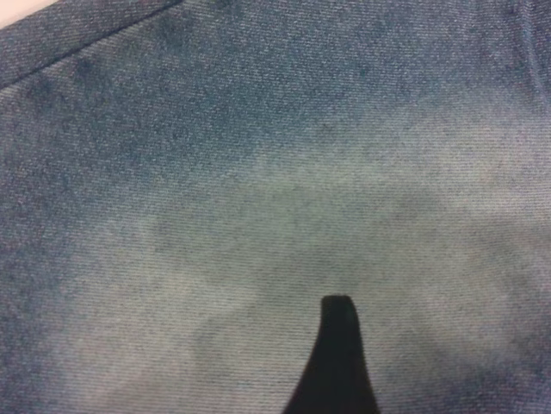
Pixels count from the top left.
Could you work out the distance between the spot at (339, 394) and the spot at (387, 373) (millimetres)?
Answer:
79 mm
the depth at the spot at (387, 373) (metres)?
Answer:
0.159 m
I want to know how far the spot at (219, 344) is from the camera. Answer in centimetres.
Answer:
15.9 cm
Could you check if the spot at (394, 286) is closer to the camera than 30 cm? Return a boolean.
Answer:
true
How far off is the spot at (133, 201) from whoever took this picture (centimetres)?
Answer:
16.8 cm
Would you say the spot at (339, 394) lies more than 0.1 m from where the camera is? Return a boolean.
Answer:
false
